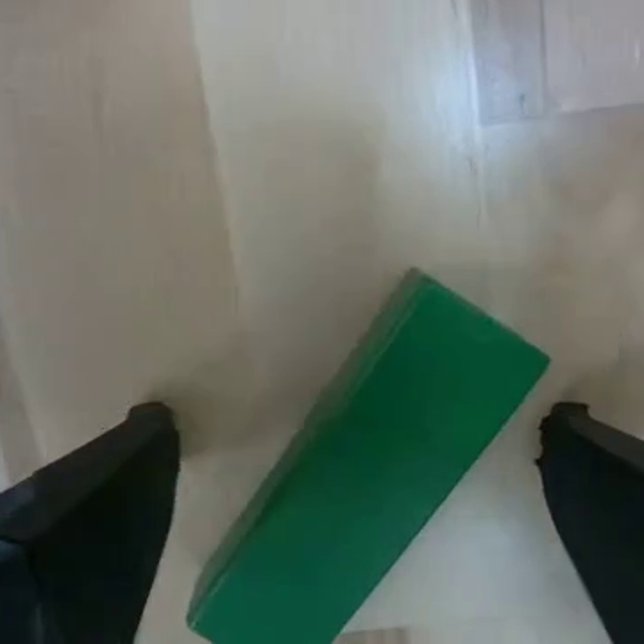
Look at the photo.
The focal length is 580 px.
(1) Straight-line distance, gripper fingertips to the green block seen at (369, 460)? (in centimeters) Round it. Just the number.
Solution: 2
